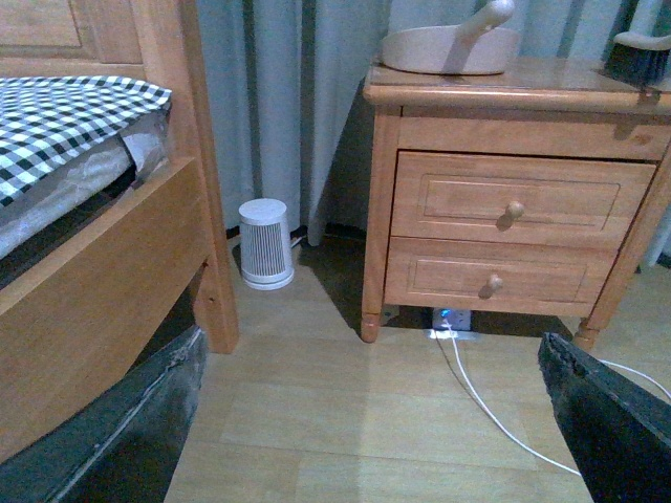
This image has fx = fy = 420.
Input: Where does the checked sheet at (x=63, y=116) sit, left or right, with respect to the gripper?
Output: Left
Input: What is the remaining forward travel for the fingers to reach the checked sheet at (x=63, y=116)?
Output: 34.1 centimetres
